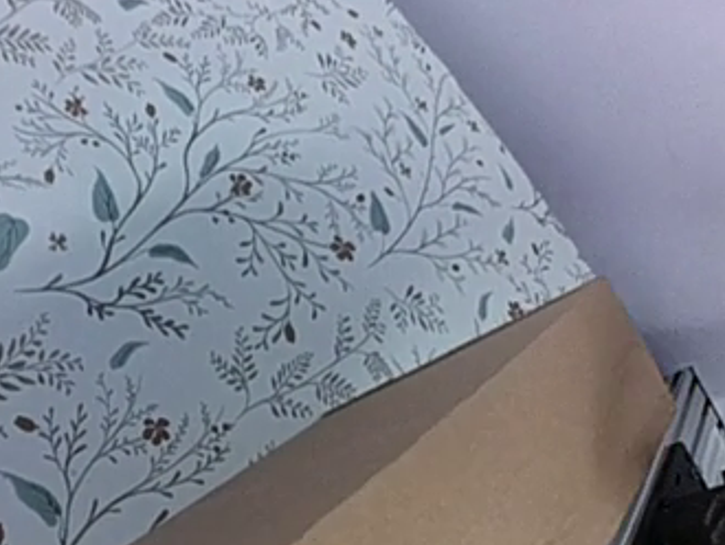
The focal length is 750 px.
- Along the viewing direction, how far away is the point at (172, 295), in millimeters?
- 367 mm, roughly.
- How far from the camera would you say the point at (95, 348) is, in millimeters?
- 327 mm.
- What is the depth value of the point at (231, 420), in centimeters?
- Approximately 35.7 cm.
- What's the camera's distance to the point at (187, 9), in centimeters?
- Somewhere near 47.7 cm.
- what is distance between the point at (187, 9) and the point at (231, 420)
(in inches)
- roughly 11.2 in
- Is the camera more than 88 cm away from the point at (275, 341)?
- No
